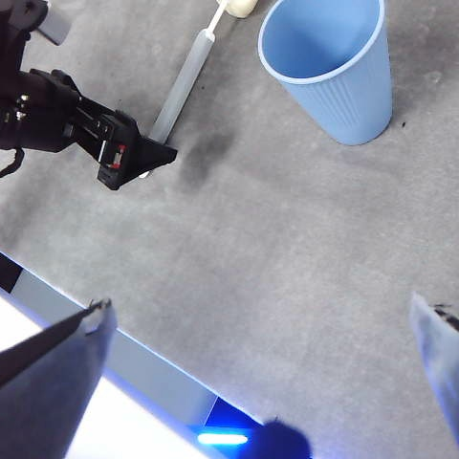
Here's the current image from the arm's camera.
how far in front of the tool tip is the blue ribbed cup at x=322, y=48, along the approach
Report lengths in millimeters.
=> 238 mm ahead.
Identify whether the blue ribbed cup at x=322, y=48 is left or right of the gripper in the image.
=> Going by the photo, right.
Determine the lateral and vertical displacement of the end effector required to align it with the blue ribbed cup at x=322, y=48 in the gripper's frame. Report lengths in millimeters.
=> It's 42 mm right and 81 mm up.
